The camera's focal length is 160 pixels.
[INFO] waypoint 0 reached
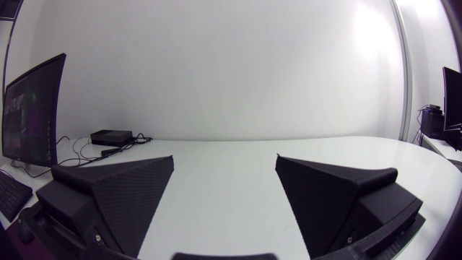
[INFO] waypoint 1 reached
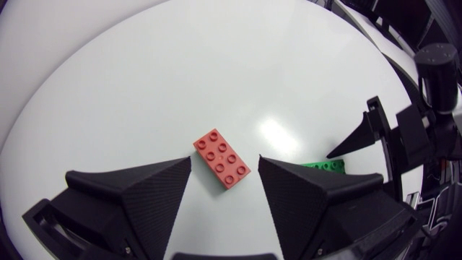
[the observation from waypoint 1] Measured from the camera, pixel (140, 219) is 5.5 centimeters away.
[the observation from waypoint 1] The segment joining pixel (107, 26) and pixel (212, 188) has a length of 51.5 centimeters.
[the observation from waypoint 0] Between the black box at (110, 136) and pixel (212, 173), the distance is 56.2 centimeters.
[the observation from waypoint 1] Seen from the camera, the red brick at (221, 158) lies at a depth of 17.2 centimeters.
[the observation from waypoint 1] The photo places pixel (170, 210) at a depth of 8.8 centimeters.
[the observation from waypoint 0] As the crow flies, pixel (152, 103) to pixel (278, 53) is 67.1 centimeters.
